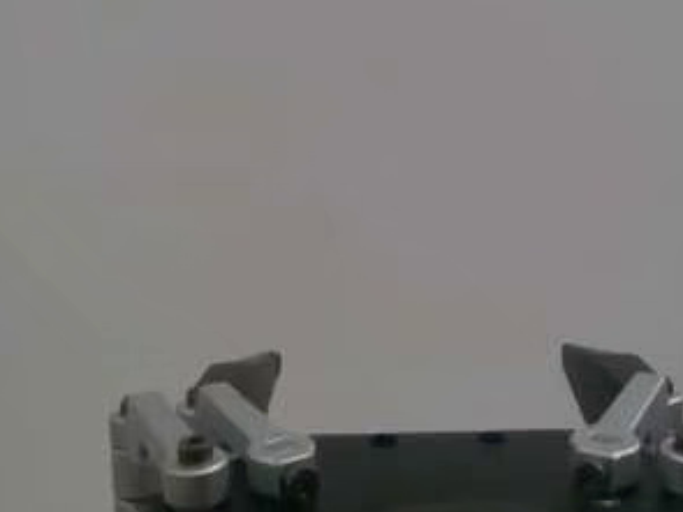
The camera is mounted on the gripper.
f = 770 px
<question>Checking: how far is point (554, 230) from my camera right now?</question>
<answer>0.671 meters</answer>
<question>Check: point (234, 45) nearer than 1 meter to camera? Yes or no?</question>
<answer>yes</answer>
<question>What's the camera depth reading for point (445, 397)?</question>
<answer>0.656 meters</answer>
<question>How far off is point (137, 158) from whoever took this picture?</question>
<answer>0.670 meters</answer>
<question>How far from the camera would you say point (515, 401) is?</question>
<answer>0.656 meters</answer>
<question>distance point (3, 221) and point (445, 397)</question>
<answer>0.403 meters</answer>
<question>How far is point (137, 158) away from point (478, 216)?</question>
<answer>0.301 meters</answer>
